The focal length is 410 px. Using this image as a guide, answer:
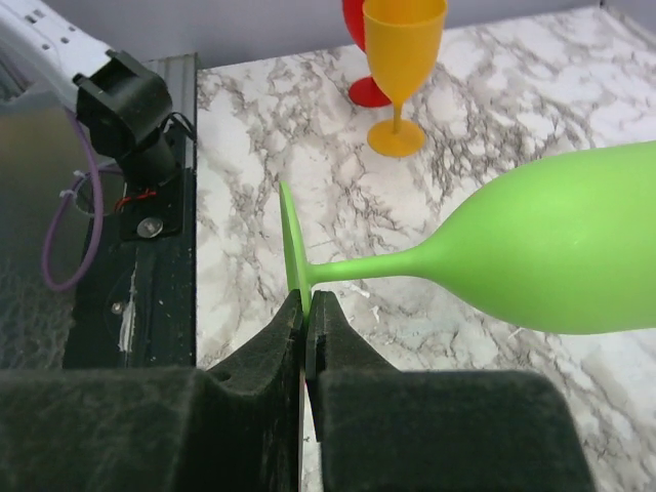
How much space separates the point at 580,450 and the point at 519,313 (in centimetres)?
13.3

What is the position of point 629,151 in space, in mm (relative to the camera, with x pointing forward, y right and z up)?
(153, 115, 37)

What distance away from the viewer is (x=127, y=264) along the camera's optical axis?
0.441 metres

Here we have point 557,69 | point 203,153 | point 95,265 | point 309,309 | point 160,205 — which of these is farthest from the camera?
point 557,69

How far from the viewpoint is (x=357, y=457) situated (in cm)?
3.0

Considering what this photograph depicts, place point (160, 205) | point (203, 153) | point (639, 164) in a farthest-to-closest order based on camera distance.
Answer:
1. point (203, 153)
2. point (160, 205)
3. point (639, 164)

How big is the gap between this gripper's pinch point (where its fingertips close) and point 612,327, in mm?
114

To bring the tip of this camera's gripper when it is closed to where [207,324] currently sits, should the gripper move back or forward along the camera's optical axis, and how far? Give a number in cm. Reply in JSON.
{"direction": "forward", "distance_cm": 24.8}

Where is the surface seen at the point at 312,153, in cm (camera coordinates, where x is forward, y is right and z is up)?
(52.7, -2.3, 12.3)

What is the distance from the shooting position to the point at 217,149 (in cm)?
54.5

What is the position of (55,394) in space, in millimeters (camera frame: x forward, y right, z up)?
(33, -23, -12)

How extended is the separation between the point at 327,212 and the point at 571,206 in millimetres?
340

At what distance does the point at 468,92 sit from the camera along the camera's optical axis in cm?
57.8

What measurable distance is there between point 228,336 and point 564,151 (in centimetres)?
45.6

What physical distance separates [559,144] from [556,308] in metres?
0.444

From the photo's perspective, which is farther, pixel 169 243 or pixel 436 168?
pixel 436 168

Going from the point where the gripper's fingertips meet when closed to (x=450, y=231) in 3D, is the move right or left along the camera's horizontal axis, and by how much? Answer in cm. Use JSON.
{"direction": "right", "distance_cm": 5.4}

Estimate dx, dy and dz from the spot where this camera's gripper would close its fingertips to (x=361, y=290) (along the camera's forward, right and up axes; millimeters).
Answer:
(258, 38, -25)

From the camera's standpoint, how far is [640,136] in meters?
0.507

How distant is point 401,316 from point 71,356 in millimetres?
320

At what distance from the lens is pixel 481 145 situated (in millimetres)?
515

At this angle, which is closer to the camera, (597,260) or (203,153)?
(597,260)

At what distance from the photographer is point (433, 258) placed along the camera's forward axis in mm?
158

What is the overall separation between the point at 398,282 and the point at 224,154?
0.959 feet

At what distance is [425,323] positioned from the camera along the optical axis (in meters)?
0.383

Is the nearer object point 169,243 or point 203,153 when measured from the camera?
point 169,243

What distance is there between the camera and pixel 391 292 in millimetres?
404
